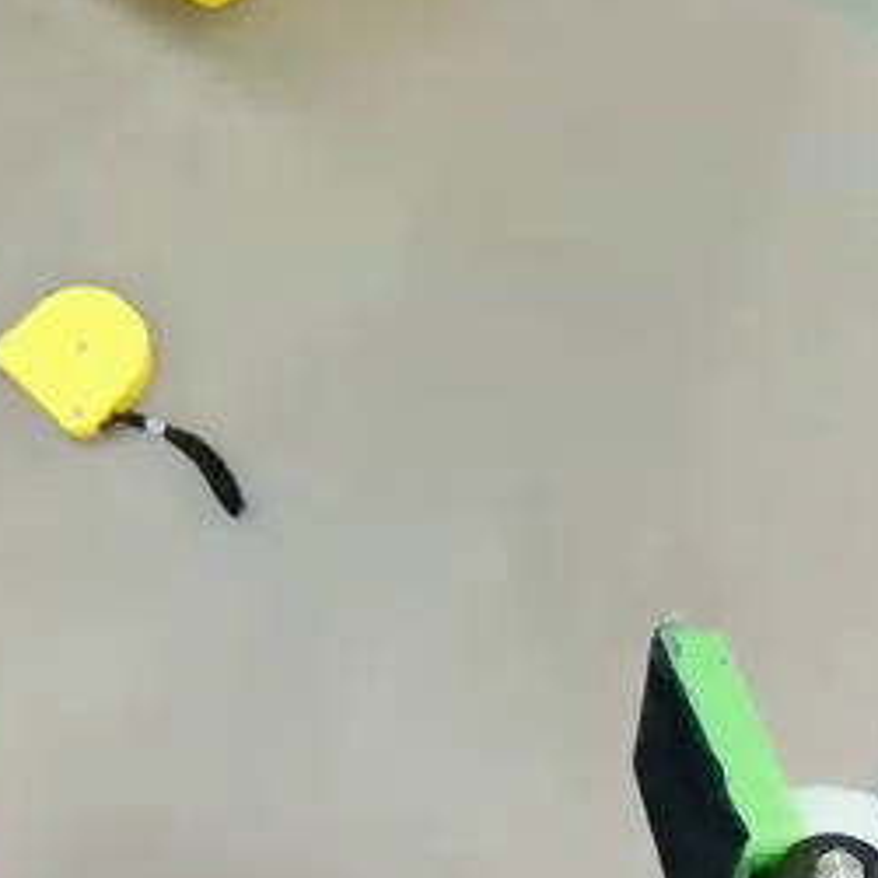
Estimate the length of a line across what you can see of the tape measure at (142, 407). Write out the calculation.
Real size ≈ 12.4 cm
Opposite edges: (32, 307), (244, 500)
Size in the image = √((244 − 32)² + (500 − 307)²) = 287 px
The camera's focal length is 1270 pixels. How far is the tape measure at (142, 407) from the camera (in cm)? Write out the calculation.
Depth = focal length × real size / size in the image = 1270 × 12.4 / 287 = 54.9 cm
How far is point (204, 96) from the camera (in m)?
0.614
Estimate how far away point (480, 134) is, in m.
0.598
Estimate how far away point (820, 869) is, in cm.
8.8
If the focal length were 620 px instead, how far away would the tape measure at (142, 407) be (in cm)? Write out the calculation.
Depth = focal length × real size / size in the image = 620 × 12.4 / 287 = 26.8 cm
